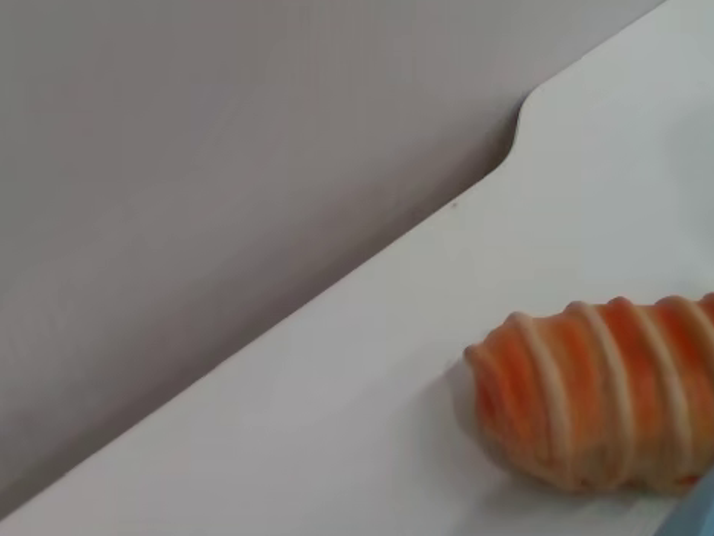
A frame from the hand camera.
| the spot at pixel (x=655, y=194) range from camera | 39.5cm |
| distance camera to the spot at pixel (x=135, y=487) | 30.1cm |
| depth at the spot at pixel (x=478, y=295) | 35.6cm |
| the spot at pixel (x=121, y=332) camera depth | 32.3cm |
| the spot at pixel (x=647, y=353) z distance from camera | 29.3cm |
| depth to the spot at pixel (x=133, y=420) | 35.7cm |
